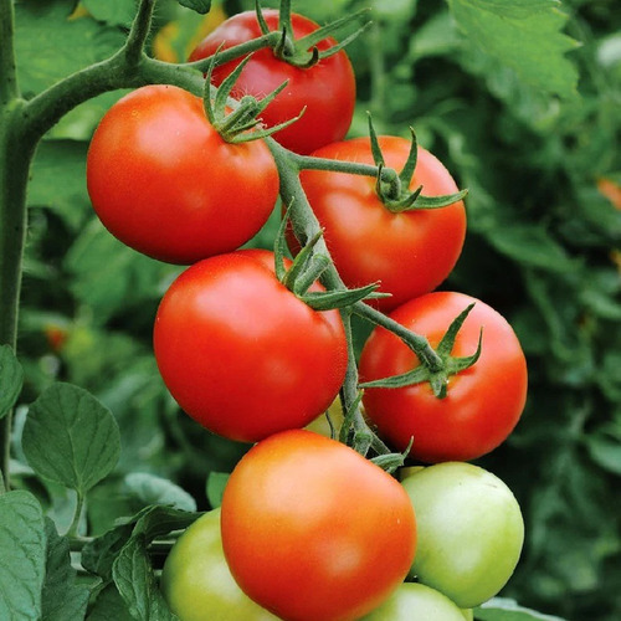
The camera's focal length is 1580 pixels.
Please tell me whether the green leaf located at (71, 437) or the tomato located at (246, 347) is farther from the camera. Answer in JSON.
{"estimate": "green leaf"}
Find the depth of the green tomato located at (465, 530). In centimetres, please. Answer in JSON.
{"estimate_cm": 54.4}
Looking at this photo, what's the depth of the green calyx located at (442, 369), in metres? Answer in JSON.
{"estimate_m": 0.551}
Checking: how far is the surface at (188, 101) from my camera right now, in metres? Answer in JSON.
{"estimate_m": 0.533}
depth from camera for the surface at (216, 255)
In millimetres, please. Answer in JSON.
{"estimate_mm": 544}
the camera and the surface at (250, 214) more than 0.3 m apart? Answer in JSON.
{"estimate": true}
